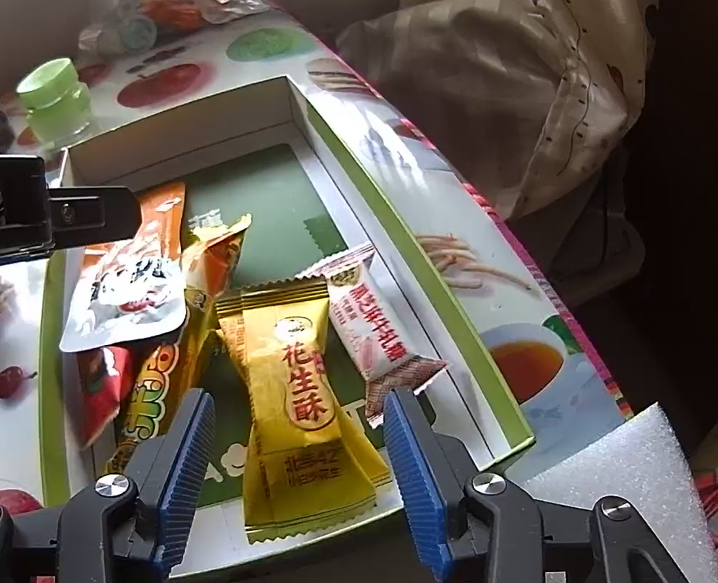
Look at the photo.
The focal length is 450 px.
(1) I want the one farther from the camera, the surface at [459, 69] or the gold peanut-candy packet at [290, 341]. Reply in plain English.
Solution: Of the surface at [459, 69] and the gold peanut-candy packet at [290, 341], the one with the larger depth is the surface at [459, 69].
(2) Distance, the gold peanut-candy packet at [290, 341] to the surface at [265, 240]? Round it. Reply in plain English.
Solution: The gold peanut-candy packet at [290, 341] and the surface at [265, 240] are 9 centimetres apart.
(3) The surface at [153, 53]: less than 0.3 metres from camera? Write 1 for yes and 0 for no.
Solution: 0
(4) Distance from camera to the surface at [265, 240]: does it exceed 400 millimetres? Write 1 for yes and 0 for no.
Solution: 0
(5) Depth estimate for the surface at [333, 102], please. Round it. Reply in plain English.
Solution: The camera sees the surface at [333, 102] at a depth of 29 centimetres.
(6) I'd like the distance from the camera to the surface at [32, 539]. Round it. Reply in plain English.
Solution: Along the camera's viewing axis, the surface at [32, 539] is 6 centimetres out.
